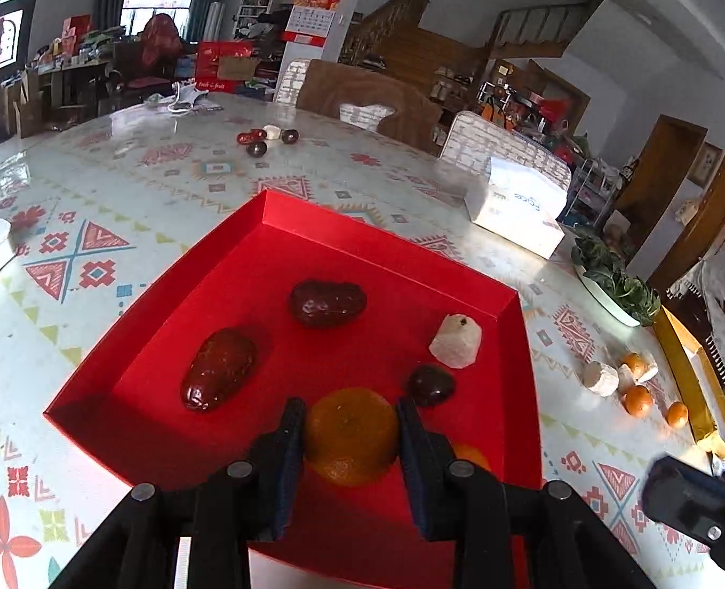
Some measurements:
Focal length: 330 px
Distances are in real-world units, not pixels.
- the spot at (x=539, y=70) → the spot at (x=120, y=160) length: 487.7 centimeters.
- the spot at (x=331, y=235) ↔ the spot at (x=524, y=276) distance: 25.1 centimeters.
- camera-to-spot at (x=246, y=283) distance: 21.8 centimeters.
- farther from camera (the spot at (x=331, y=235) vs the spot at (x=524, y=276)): The spot at (x=524, y=276).
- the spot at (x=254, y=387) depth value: 16.4 centimeters.
